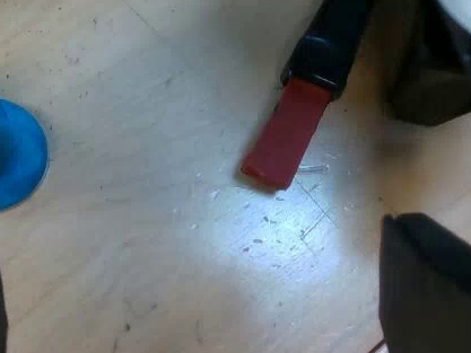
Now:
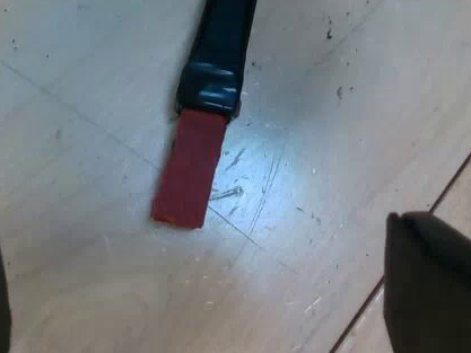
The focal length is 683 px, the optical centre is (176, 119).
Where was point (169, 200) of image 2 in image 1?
[263, 157]
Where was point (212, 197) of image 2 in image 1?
[301, 167]
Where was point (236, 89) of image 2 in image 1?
[346, 68]
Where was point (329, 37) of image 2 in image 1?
hidden
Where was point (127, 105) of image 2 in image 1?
[236, 68]
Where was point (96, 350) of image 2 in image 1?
[165, 283]
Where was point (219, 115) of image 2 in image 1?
[324, 90]
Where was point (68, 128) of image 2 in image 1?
[179, 78]
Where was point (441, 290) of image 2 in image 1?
on the gripper
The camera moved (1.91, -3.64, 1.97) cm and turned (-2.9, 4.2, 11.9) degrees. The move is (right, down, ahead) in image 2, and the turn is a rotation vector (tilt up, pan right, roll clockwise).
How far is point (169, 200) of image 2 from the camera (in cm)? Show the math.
Same point in image 1: (263, 157)
Lens distortion: small
Corrected for the turn = (263, 157) rotated by (2.9, -4.2, -11.9) degrees = (215, 109)
Shift in y = 109 - 200 = -91 px
Pixels from centre = 109 - 119 = -10 px
Depth = (focal length × move down - pixels from centre × move ahead) / shift = (683 × (-3.64) - (-10) × 1.97) / (-91) = (-2486.12 - (-19.7)) / (-91) = -2466.42 / (-91) = 27.1 cm
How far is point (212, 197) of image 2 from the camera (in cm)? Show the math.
Same point in image 1: (301, 167)
Lens distortion: small
Corrected for the turn = (301, 167) rotated by (2.9, -4.2, -11.9) degrees = (254, 111)
Shift in y = 111 - 197 = -86 px
Pixels from centre = 111 - 119 = -8 px
Depth = (focal length × move down - pixels from centre × move ahead) / shift = (683 × (-3.64) - (-8) × 1.97) / (-86) = (-2486.12 - (-15.76)) / (-86) = -2470.36 / (-86) = 28.7 cm
